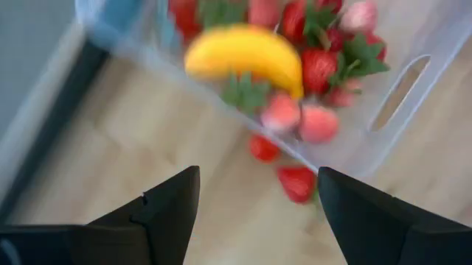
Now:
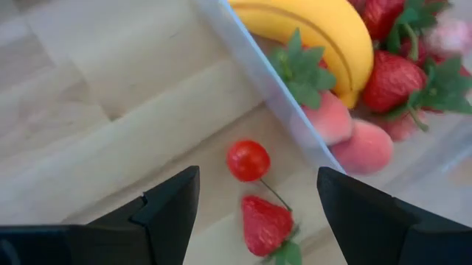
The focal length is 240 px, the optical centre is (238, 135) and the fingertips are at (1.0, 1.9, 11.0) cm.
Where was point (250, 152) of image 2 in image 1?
[265, 145]
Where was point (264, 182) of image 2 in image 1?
[285, 158]
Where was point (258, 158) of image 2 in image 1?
[271, 147]
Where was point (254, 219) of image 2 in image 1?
[288, 182]
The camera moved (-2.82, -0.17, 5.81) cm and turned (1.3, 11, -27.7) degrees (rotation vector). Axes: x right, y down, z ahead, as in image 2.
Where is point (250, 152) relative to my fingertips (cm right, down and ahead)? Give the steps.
Same point in image 1: (265, 145)
Lens distortion: small
Without the rotation = (265, 145) rotated by (-1.3, -11, 27.7) degrees = (211, 151)
Disparity in x = 211 − 250 = -39 px
Pixels from centre = 211 − 238 = -27 px
Depth = (focal length × move right − pixels from centre × move ahead) / disparity = (240 × (-2.82) − (-27) × 5.81) / (-39) = (-676.8 − (-156.87)) / (-39) = -519.93 / (-39) = 13.3 cm
Right of the camera = (x − centre x) × depth / focal length = (250 − 238) × 13.3 / 240 = 0.7 cm
Down from the camera = (y − centre y) × depth / focal length = (152 − 135) × 13.3 / 240 = 0.9 cm
Offset = (right, down, depth) − fingertips = (0.7, 0.9, 13.3) − (1.0, 1.9, 11.0) = (-0.3, -1.0, 2.3) cm
Would closing now pinch that exact spot? no
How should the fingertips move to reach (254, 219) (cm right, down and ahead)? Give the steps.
Same point in image 1: (288, 182)
Lens distortion: small
Without the rotation = (288, 182) rotated by (-1.3, -11, 27.7) degrees = (215, 194)
Disparity in x = 215 − 254 = -39 px
Pixels from centre = 215 − 238 = -23 px
Depth = (focal length × move right − pixels from centre × move ahead) / disparity = (240 × (-2.82) − (-23) × 5.81) / (-39) = (-676.8 − (-133.63)) / (-39) = -543.17 / (-39) = 13.9 cm
Right of the camera = (x − centre x) × depth / focal length = (254 − 238) × 13.9 / 240 = 0.9 cm
Down from the camera = (y − centre y) × depth / focal length = (219 − 135) × 13.9 / 240 = 4.9 cm
Offset = (right, down, depth) − fingertips = (0.9, 4.9, 13.9) − (1.0, 1.9, 11.0) = (-0.1, 3.0, 2.9) cm
Would closing now pinch that exact spot? no
